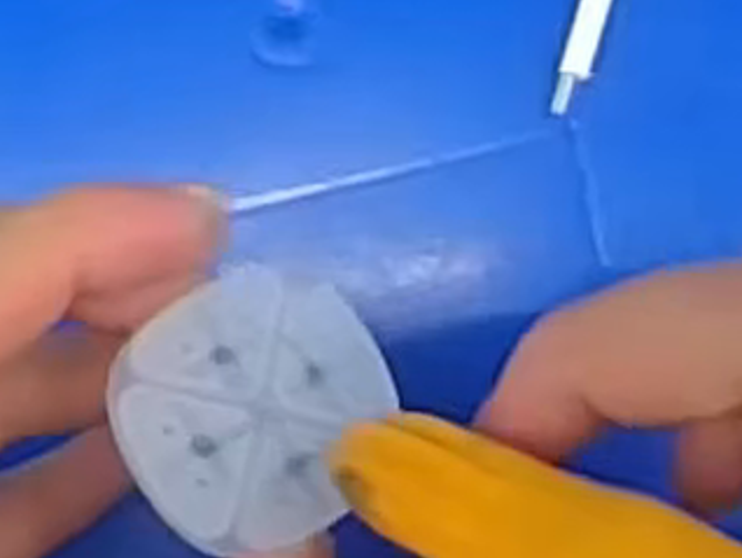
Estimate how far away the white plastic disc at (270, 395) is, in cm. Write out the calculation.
Opposite edges: (139, 492), (372, 335)
True size: about 3.7 cm
Size in the image = sqrt((372 - 139)^2 + (492 - 335)^2) = 281 px
Focal length: about 1740 px
Depth = focal length * true size / size in the image = 1740 * 3.7 / 281 = 22.9 cm
